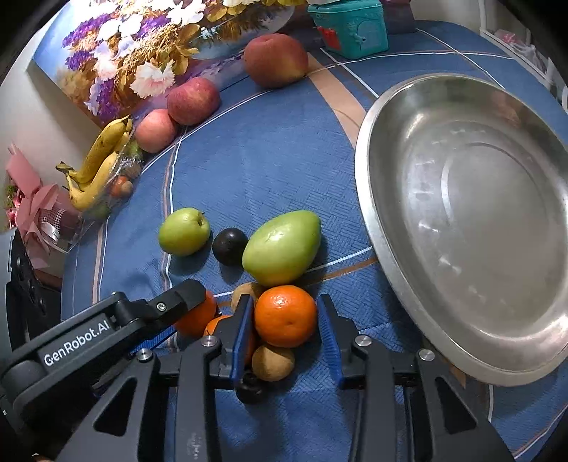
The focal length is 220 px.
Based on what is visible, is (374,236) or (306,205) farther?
(306,205)

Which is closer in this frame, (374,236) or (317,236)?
(374,236)

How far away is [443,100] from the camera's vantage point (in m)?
0.115

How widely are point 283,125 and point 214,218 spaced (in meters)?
0.107

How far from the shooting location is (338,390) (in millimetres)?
106

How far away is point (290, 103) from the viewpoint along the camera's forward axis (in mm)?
190

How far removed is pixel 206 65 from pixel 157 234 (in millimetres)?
260

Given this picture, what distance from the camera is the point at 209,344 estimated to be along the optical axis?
0.242ft

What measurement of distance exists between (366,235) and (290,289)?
0.057 m

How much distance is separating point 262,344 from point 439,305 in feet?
0.346

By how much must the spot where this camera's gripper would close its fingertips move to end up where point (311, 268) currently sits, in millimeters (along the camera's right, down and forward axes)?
(17, -21, 8)

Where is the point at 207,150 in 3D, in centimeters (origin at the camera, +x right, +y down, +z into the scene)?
(-8.6, -10.6, 21.9)

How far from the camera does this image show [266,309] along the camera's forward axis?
11.0cm

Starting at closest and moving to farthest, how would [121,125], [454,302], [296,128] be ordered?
[454,302], [296,128], [121,125]

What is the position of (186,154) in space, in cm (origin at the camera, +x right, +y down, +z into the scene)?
(-12.0, -11.2, 23.6)

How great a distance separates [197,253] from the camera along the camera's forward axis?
7.11 inches

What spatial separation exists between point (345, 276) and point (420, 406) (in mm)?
89

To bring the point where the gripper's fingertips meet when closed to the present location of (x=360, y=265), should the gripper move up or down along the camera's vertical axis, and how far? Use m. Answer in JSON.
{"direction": "up", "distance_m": 0.024}

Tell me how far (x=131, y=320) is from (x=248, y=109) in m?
0.238

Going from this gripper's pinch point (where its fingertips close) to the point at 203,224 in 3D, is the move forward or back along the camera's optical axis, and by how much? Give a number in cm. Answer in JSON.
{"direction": "forward", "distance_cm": 4.0}

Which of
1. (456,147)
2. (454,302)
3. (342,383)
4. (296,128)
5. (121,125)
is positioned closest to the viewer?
(342,383)

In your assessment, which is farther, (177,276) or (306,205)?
(177,276)

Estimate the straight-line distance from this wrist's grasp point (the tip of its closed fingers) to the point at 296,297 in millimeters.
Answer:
21

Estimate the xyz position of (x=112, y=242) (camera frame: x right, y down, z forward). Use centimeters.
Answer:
(-27.2, -0.3, 26.8)

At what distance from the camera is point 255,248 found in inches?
4.76

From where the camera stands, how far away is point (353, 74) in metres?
0.173

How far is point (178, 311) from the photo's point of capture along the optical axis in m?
0.112
